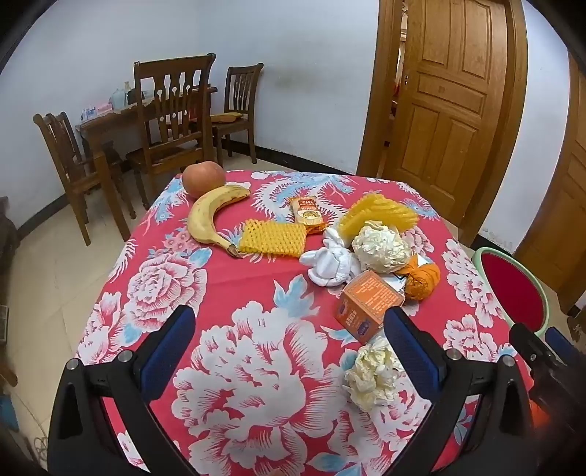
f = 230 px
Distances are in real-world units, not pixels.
The vector from the spot at column 250, row 107 to the spot at column 229, row 359 has a length of 189.5 cm.
The vector from the spot at column 311, row 247 to the spot at column 455, row 148 has a length of 158.9 cm.
The vector from the spot at column 389, row 244 to the spot at column 159, row 157 has a length of 115.6 cm.
From the camera's viewpoint, the closer of the spot at column 311, row 247 and the spot at column 229, row 359 is the spot at column 229, row 359.
